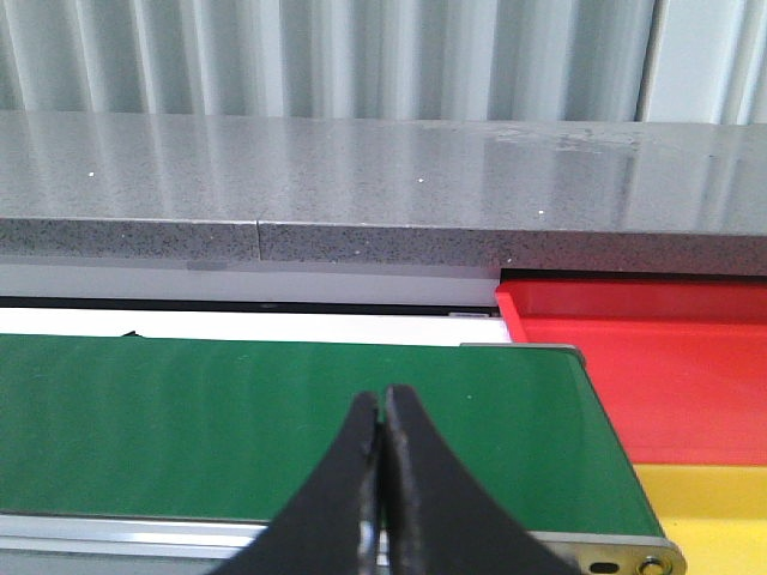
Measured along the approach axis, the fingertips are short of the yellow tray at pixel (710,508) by 0.171 m.
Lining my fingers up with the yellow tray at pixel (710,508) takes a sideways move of 0.182 m to the right.
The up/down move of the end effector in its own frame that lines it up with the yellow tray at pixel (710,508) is 0.171 m down.
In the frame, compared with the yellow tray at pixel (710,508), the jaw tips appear higher.
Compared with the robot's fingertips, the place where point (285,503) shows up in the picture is lower.
